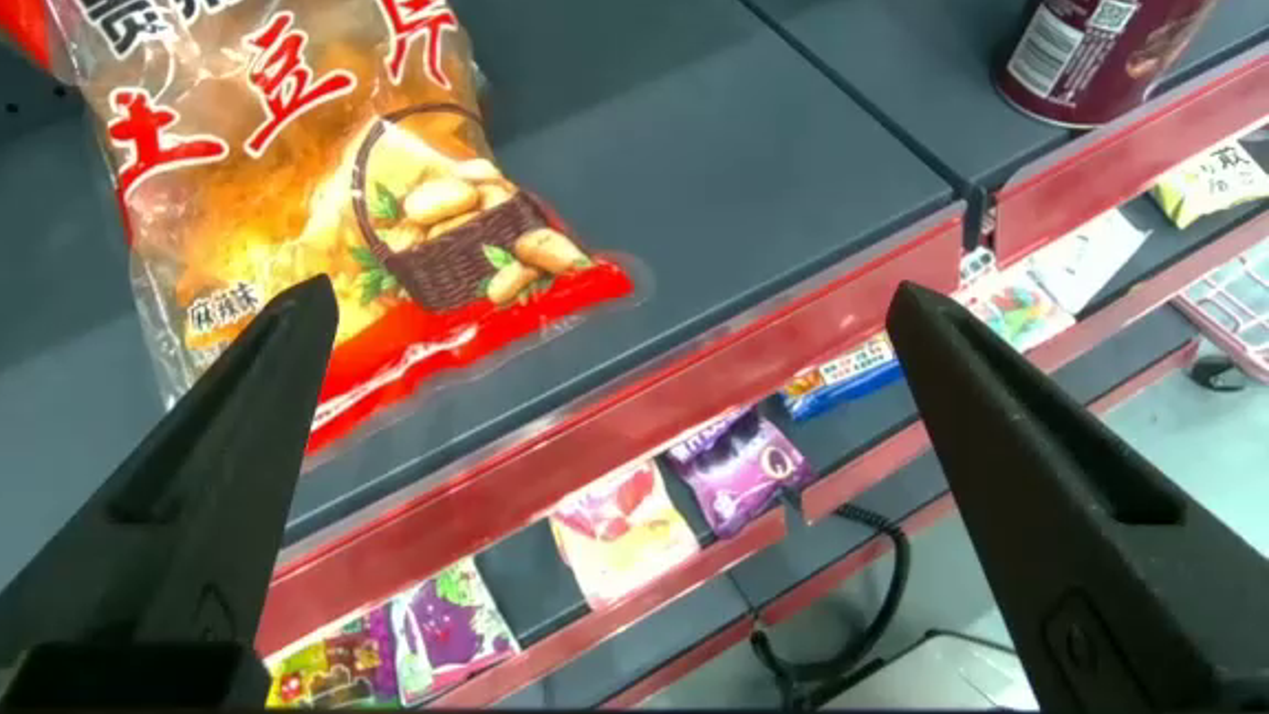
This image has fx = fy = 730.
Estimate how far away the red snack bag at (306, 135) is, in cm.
26.9
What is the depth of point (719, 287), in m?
0.304
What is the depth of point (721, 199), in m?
0.330
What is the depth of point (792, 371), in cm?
31.9
